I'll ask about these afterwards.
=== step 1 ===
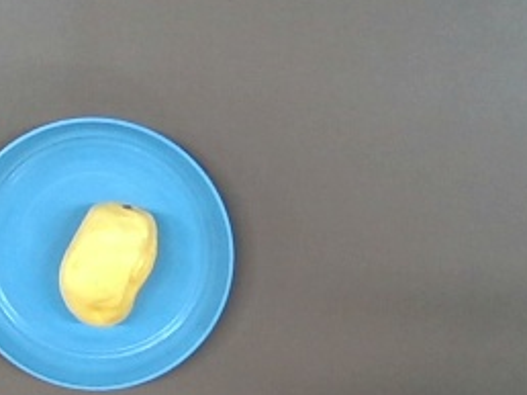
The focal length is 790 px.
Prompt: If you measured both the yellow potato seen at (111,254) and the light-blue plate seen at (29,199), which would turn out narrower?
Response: yellow potato

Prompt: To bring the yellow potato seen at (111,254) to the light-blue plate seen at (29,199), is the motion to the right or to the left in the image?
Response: left

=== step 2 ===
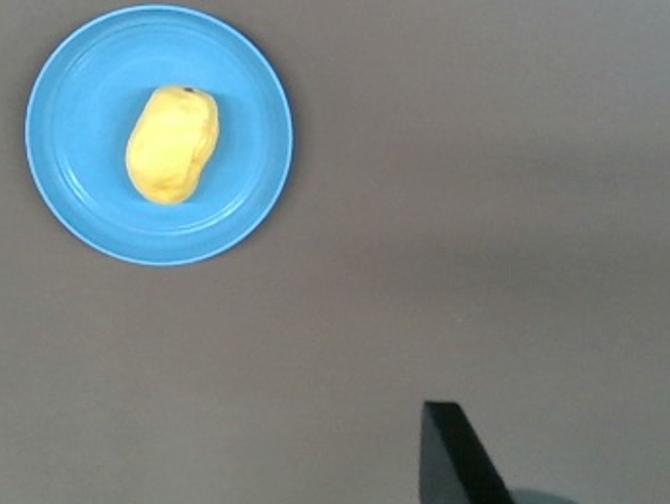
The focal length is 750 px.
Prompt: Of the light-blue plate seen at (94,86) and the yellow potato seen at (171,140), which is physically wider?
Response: light-blue plate

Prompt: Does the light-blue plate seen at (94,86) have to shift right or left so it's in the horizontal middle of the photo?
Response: right

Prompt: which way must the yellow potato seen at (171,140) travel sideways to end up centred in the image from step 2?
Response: right

